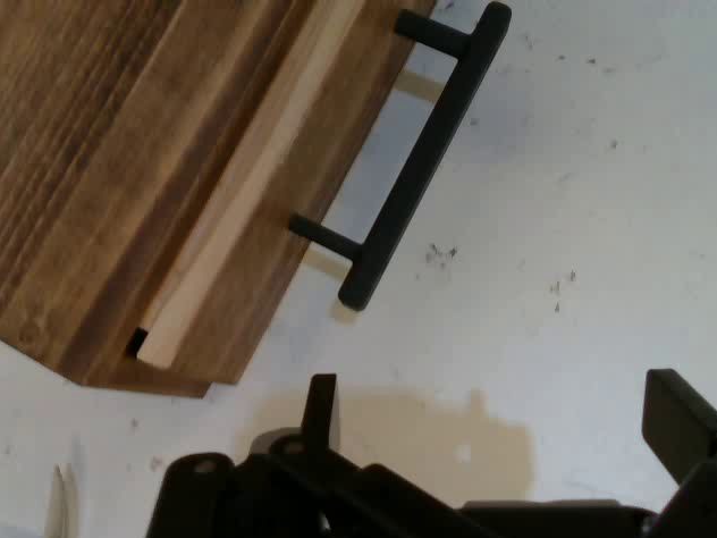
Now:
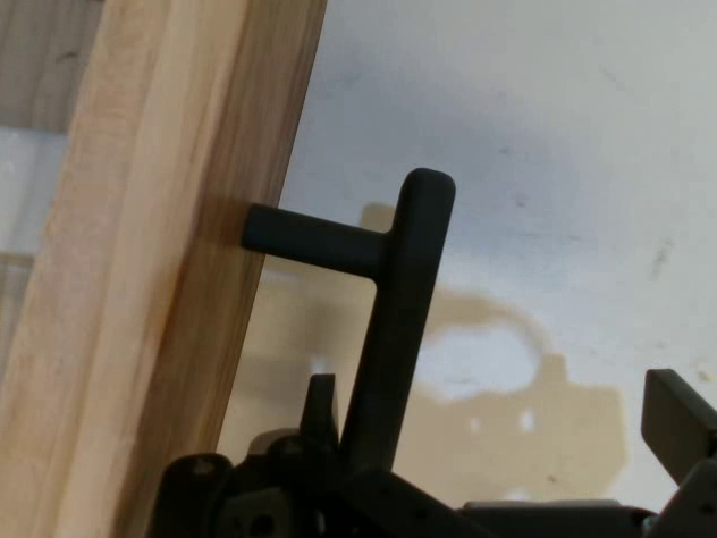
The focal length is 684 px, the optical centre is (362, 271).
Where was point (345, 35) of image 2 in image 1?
[652, 29]
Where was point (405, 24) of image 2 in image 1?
[692, 28]
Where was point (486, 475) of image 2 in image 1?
[700, 307]
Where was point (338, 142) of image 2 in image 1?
[636, 90]
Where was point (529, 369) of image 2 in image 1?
out of view
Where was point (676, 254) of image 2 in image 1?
out of view
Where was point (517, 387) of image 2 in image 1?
out of view
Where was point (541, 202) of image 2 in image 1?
out of view
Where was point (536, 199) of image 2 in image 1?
out of view
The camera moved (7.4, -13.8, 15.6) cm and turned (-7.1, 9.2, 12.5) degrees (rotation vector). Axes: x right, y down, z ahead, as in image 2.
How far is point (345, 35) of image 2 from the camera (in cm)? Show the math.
Same point in image 1: (652, 29)
Lens distortion: small
Without the rotation = (652, 29) rotated by (7.1, -9.2, -12.5) degrees = (475, -103)
Parallax in y = -103 - 35 = -138 px
Pixels from centre = -103 - 271 = -374 px
Depth = (focal length · move down - pixels from centre · move ahead) / parallax = (684 · (-13.8) - (-374) · 15.6) / (-138) = (-9439.2 - (-5834.4)) / (-138) = -3604.8 / (-138) = 26.1 cm
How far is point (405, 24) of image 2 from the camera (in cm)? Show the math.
Same point in image 1: (692, 28)
Lens distortion: small
Without the rotation = (692, 28) rotated by (7.1, -9.2, -12.5) degrees = (513, -110)
Parallax in y = -110 - 24 = -134 px
Pixels from centre = -110 - 271 = -381 px
Depth = (focal length · move down - pixels from centre · move ahead) / parallax = (684 · (-13.8) - (-381) · 15.6) / (-134) = (-9439.2 - (-5943.6)) / (-134) = -3495.6 / (-134) = 26.1 cm
